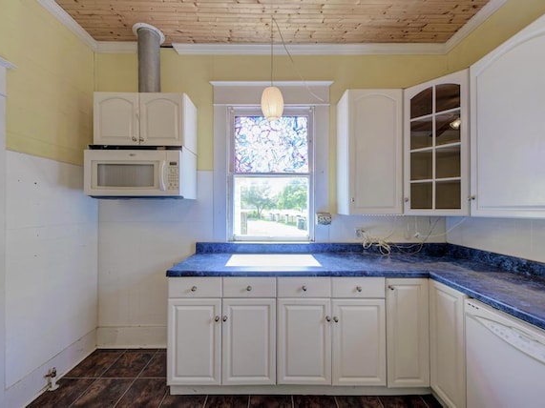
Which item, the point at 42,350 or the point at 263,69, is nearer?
the point at 42,350

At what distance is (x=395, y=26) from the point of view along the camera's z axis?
2062 millimetres

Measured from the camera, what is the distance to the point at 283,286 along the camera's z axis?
1.66m

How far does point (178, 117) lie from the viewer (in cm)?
193

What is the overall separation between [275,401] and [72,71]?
9.53 ft

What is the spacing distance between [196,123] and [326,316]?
190 cm

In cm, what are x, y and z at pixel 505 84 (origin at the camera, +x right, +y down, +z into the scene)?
(130, -67, 142)

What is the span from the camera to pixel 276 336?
5.42 feet

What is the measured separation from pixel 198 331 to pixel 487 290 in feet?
5.52

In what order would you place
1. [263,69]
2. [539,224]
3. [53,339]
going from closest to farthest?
[539,224] → [53,339] → [263,69]

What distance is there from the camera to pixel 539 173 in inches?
48.6

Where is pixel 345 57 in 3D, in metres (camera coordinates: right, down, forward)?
(0.67, -1.35, 2.31)

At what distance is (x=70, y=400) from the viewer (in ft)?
5.41

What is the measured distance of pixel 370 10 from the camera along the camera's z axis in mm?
1890

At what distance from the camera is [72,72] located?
6.56 feet

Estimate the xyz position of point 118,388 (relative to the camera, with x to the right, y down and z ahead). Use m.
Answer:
(-1.09, 1.30, 1.75)

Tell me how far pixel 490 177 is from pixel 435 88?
0.78m

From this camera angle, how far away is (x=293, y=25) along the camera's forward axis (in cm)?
202

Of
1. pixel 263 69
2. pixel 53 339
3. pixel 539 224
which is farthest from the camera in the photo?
pixel 263 69

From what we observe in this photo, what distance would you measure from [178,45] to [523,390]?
3139 millimetres

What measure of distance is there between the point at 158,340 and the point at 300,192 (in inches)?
73.3

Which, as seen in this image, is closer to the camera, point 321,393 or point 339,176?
point 321,393
